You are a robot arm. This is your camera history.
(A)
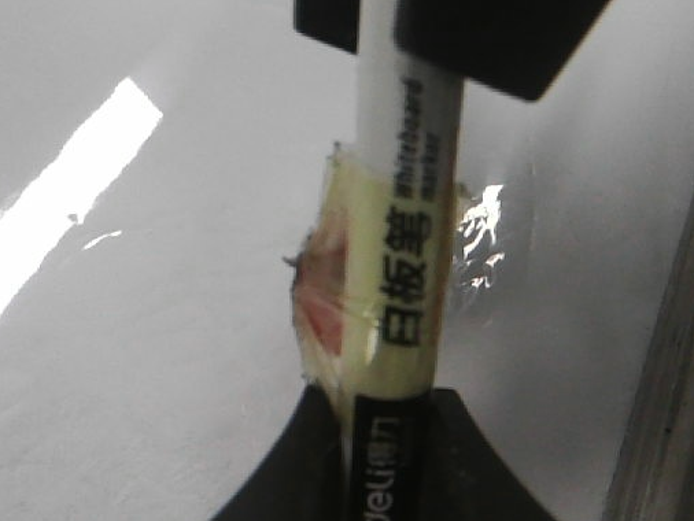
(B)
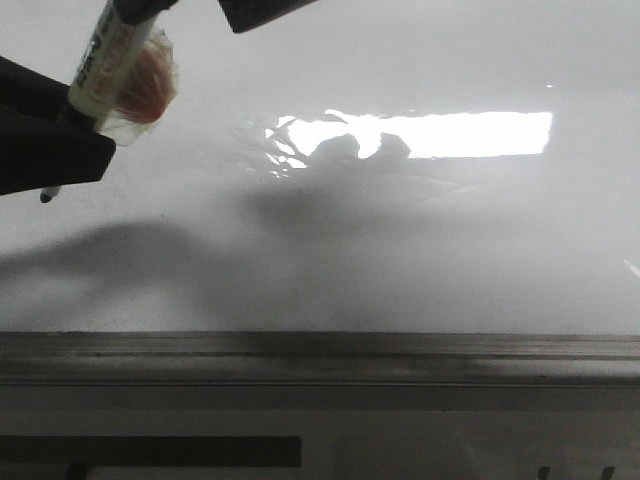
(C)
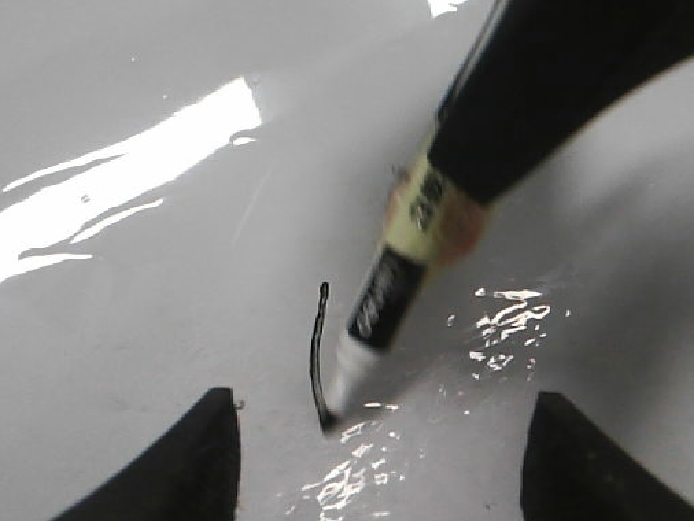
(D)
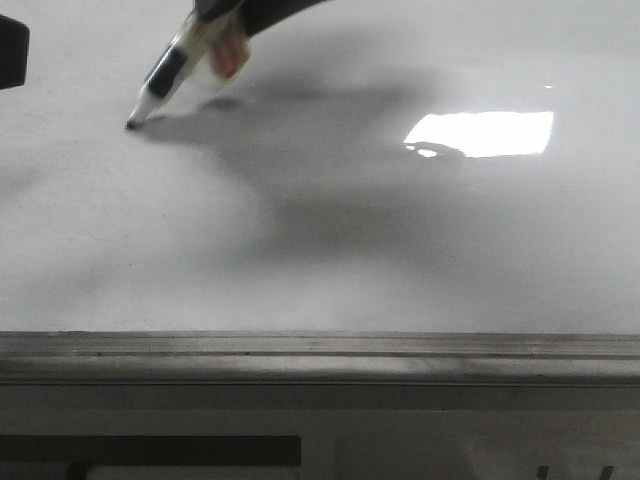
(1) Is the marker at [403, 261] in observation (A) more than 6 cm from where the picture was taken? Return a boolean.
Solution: true
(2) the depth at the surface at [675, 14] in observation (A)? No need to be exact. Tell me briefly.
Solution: I'd say 26 cm.
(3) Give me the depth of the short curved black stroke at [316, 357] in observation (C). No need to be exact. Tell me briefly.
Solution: 20 cm or so.
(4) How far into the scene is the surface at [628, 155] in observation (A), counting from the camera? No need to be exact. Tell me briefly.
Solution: 23 cm.
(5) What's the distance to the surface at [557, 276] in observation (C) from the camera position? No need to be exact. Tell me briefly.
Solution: Looks like 23 cm.
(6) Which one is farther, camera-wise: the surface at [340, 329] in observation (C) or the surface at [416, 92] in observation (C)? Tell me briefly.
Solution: The surface at [416, 92] in observation (C), by depth.
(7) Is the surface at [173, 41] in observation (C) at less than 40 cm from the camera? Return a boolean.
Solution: true
